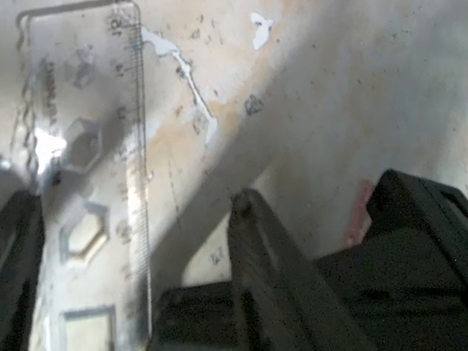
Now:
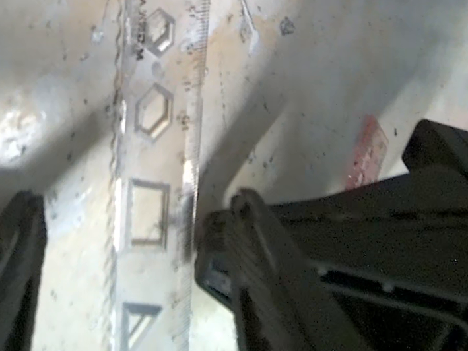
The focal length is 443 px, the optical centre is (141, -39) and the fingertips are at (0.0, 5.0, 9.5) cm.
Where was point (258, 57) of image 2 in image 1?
[217, 146]
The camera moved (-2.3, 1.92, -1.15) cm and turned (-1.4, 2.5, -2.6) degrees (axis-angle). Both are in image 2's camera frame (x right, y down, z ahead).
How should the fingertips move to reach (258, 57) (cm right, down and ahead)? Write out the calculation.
Same point in image 1: (217, 146)
Lens distortion: small
With the camera's turn undone = (217, 146) rotated by (1.4, -2.5, 2.6) degrees = (189, 135)
Parallax in y = 135 − 57 = 78 px
Pixels from centre = 135 − (-39) = 174 px
Depth = (focal length × move down − pixels from centre × move ahead) / parallax = (443 × 1.92 − 174 × (-1.15)) / 78 = (850.56 − (-200.1)) / 78 = 1050.66 / 78 = 13.5 cm
Right of the camera = (x − centre x) × depth / focal length = (258 − 141) × 13.5 / 443 = 3.6 cm
Down from the camera = (y − centre y) × depth / focal length = (57 − (-39)) × 13.5 / 443 = 2.9 cm
Offset = (right, down, depth) − fingertips = (3.6, 2.9, 13.5) − (0.0, 5.0, 9.5) = (3.6, -2.1, 4.0) cm
Between the fingers? no
